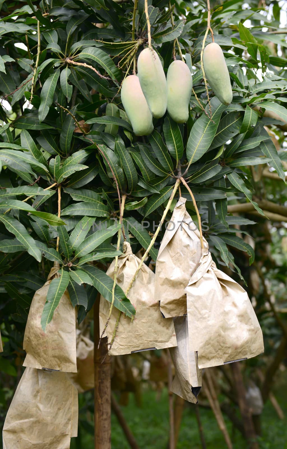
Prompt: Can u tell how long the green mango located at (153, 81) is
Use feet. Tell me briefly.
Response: 0.4 ft end to end.

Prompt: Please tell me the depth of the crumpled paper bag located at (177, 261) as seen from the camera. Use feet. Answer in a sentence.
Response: That's 4.1 ft.

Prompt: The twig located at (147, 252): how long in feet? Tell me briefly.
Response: Around 1.2 ft long.

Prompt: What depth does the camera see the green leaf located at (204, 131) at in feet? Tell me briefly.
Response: Roughly 4.2 ft.

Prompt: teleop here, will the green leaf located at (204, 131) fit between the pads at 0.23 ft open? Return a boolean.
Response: True

